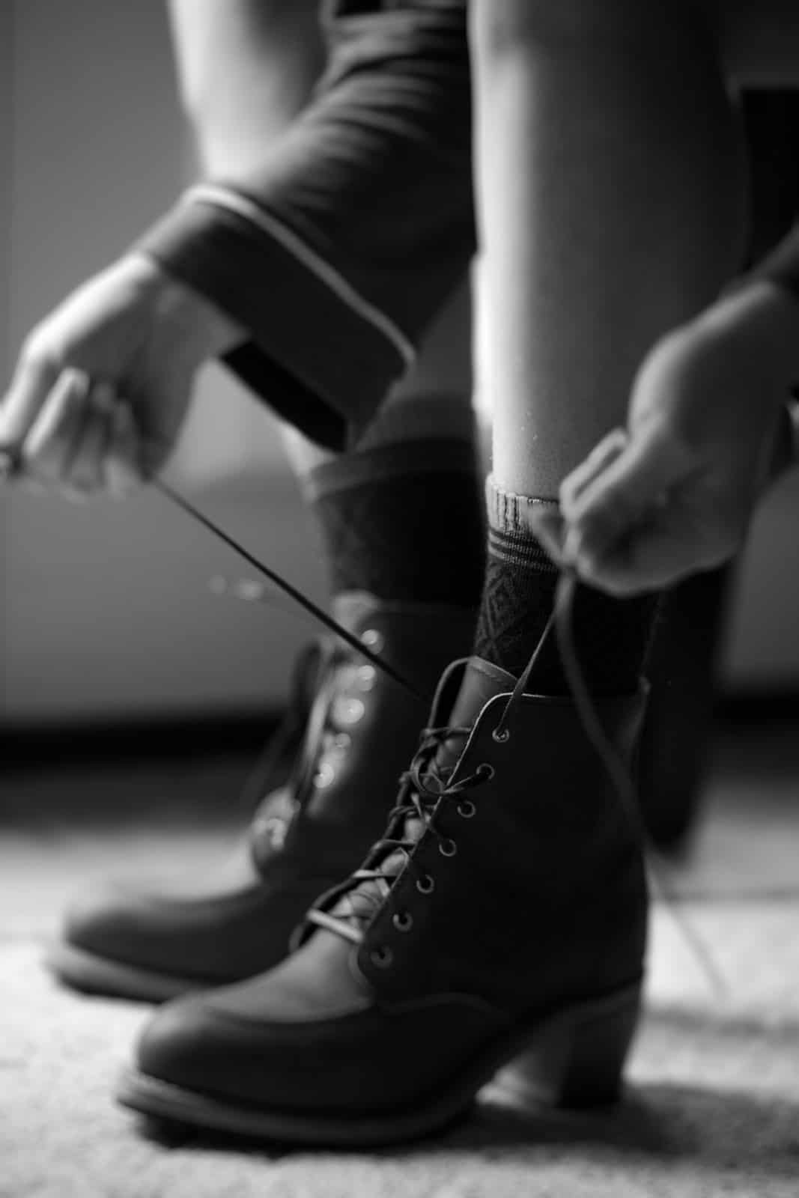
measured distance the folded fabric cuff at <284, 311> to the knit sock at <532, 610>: 286 mm
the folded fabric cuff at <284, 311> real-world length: 156 mm
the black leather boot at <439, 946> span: 285 mm
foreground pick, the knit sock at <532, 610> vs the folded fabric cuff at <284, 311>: the knit sock
